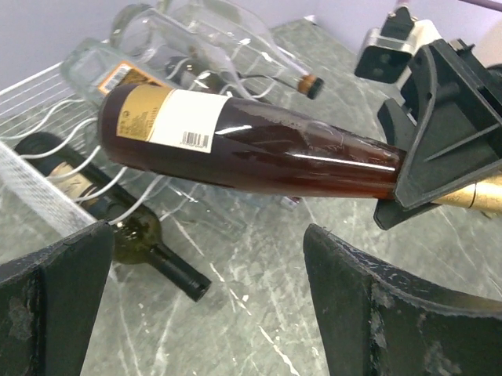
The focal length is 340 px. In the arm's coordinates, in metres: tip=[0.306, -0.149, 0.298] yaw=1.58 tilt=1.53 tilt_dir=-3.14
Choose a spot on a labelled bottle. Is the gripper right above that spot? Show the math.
Labelled bottle: at (140, 248)
Spot straight below the gripper: (181, 357)
Offset right in the image ≈ -0.057 m
Offset up in the image ≈ 0.100 m
Image right, in the arm's axes = (cos(yaw), sin(yaw)) = (cos(1.58), sin(1.58)) = (-0.009, 1.000)
Image up, in the arm's axes = (-sin(yaw), cos(yaw)) = (-1.000, -0.009)
Move = offset right × image right + offset up × image up = -0.057 × (-0.009, 1.000) + 0.100 × (-1.000, -0.009) = (-0.099, -0.058) m
New position = tip + move = (0.306, -0.149) + (-0.099, -0.058) = (0.207, -0.207) m
Length of the move = √((-0.099)² + (-0.058)²) = 0.115 m
Lined up (within 0.02 m)? 0.115 ≥ 0.02, so no
